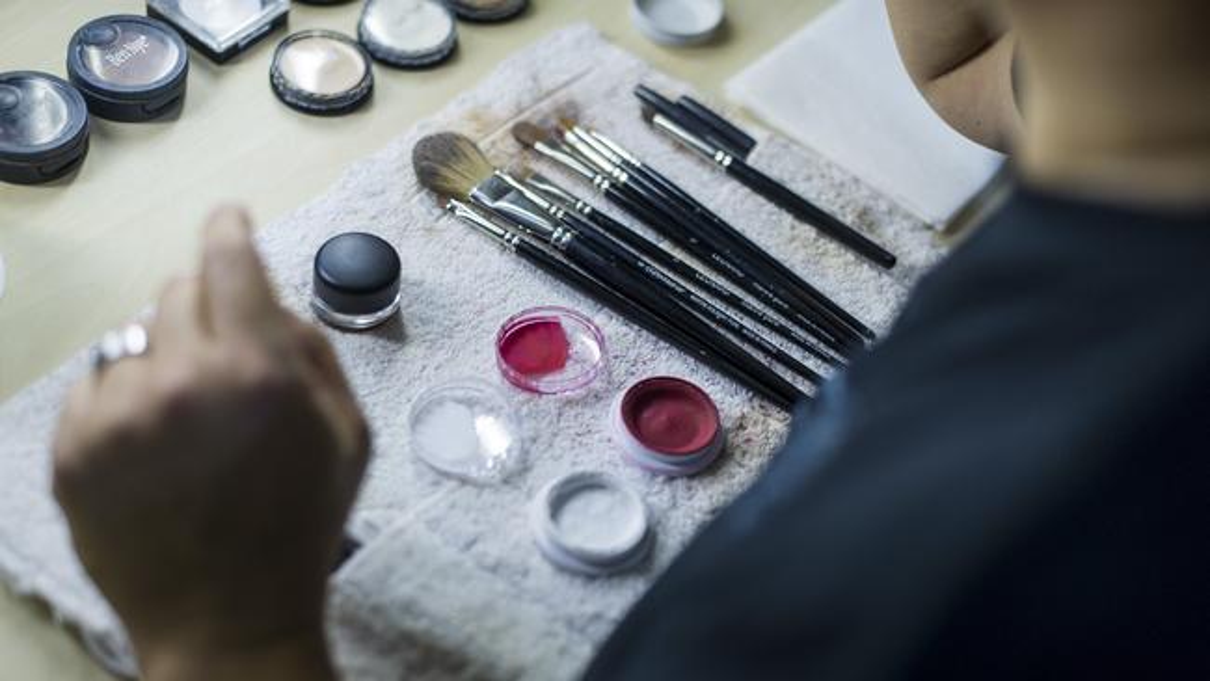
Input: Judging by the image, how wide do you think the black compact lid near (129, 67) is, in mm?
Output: About 50 millimetres
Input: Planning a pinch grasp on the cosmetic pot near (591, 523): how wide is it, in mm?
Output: About 46 millimetres
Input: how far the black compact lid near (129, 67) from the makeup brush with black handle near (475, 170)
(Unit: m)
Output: About 0.149 metres
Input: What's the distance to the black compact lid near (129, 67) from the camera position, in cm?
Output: About 94.4 centimetres
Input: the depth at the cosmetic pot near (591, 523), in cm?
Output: About 84.3 centimetres
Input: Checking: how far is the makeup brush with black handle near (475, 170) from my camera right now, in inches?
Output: About 36.6 inches
